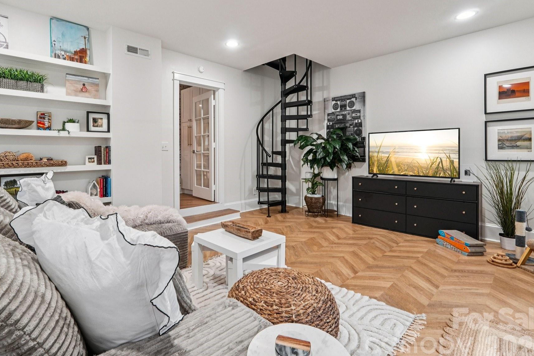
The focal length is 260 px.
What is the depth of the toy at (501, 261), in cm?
263.7
